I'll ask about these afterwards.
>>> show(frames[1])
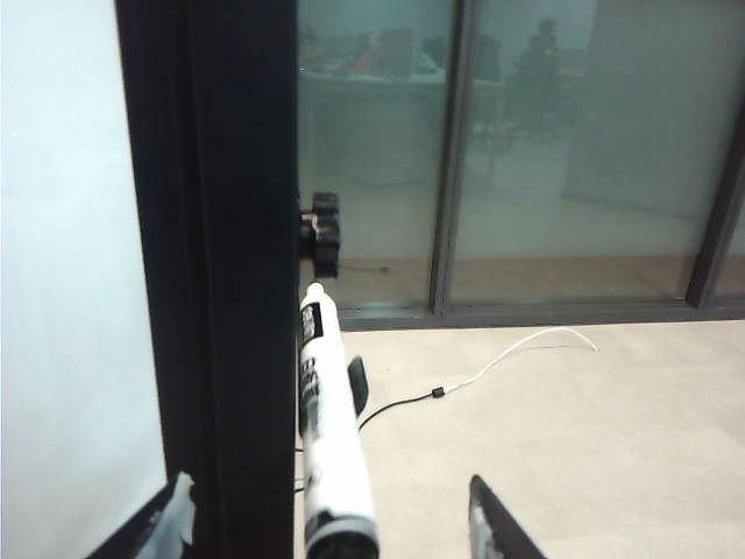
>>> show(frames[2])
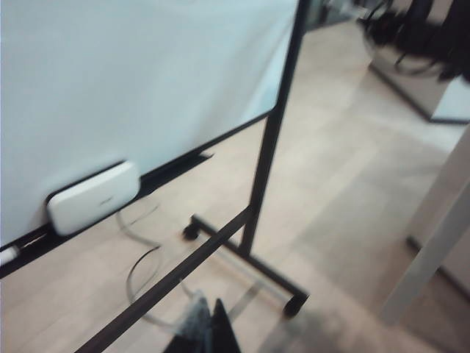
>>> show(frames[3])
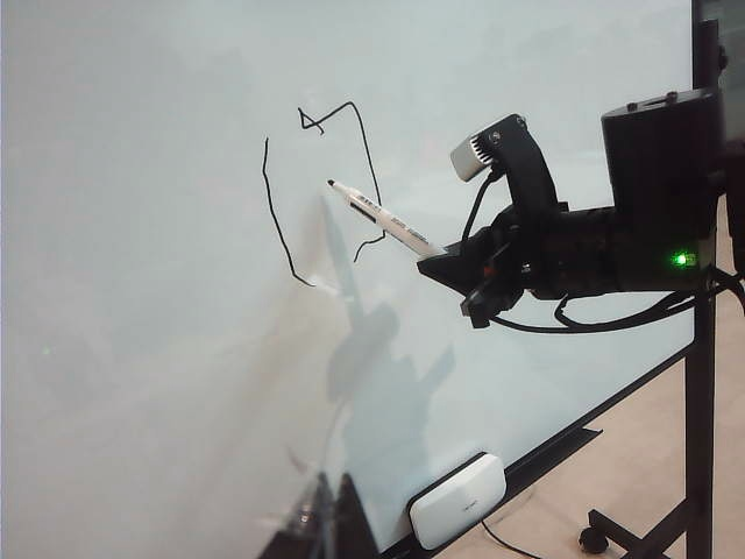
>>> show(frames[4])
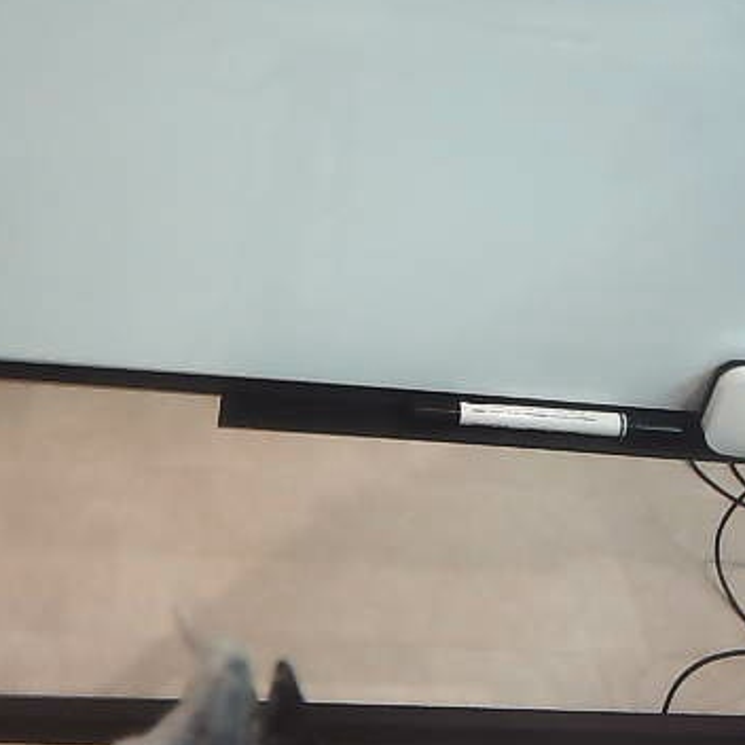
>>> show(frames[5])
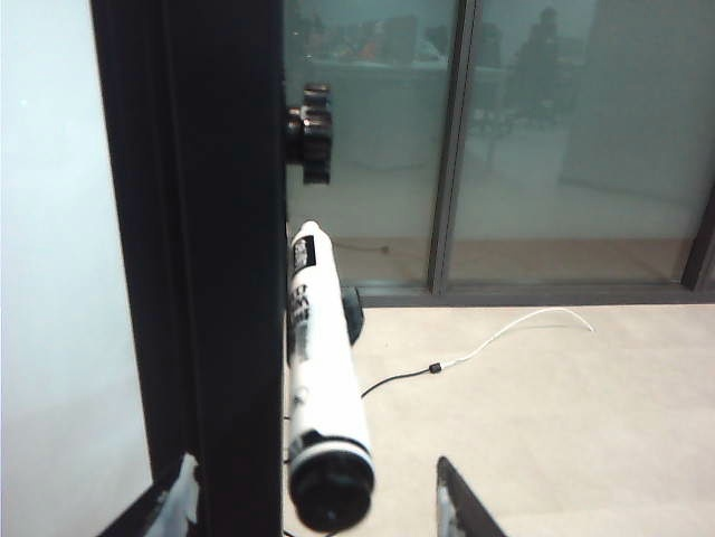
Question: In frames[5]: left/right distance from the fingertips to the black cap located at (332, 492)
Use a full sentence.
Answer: The horizontal offset in the image from the tool tip to the black cap located at (332, 492) is 0.4 cm right.

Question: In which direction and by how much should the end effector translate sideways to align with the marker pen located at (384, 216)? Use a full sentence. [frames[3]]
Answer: To be in line with the marker pen located at (384, 216), the fingertips should slide 0.8 cm right.

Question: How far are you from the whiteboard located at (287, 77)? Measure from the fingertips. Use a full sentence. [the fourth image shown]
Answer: The gap between the jaw tips and the whiteboard located at (287, 77) is about 42.5 cm.

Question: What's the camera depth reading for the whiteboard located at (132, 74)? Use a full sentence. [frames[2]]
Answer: The whiteboard located at (132, 74) is at a depth of 44.7 cm.

